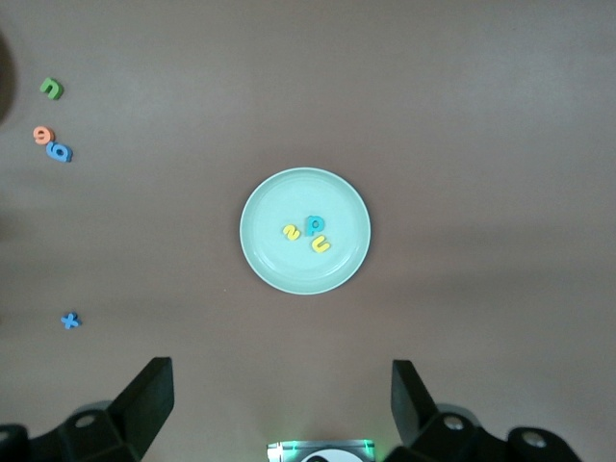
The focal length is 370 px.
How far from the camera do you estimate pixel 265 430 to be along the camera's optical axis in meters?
0.679

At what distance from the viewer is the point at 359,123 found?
55.3 centimetres

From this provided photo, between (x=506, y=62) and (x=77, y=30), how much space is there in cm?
61.8

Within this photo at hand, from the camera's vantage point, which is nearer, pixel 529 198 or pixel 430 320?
pixel 529 198

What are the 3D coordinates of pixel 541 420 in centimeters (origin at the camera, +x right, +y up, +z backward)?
(41.5, -33.7, -66.2)

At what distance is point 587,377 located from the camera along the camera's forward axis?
64.1 centimetres

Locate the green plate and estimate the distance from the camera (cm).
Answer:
(279, 270), 59.9 cm

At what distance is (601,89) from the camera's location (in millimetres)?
536

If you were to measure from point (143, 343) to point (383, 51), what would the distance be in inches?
23.99

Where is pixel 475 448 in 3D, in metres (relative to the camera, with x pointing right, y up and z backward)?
(0.044, -0.057, -0.098)

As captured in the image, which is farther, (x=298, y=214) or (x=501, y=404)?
(x=501, y=404)

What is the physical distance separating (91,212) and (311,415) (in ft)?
1.675

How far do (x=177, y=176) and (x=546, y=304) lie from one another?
0.633 metres

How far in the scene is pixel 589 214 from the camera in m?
0.577

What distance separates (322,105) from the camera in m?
0.548

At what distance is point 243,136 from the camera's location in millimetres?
560

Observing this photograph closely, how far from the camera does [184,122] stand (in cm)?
55.7
